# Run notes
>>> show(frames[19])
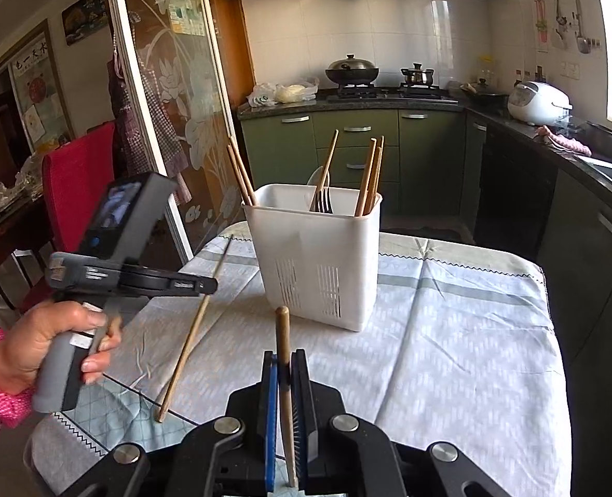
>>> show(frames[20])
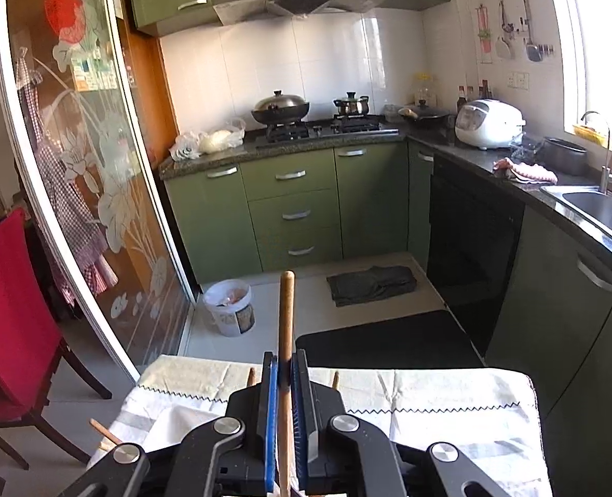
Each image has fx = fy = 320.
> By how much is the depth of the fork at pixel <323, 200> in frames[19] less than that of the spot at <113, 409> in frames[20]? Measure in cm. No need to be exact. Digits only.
78
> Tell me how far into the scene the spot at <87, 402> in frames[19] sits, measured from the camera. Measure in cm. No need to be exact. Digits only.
30
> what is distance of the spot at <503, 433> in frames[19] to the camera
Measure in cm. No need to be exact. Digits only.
24
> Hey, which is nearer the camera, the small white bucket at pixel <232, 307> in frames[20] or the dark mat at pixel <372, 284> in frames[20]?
small white bucket
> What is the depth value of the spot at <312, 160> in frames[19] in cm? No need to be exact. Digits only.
181
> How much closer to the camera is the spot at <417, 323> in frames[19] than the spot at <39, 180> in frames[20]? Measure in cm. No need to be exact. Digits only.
21
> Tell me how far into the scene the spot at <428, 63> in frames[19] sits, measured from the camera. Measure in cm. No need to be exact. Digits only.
186
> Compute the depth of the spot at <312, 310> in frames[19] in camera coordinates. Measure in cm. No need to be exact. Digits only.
39
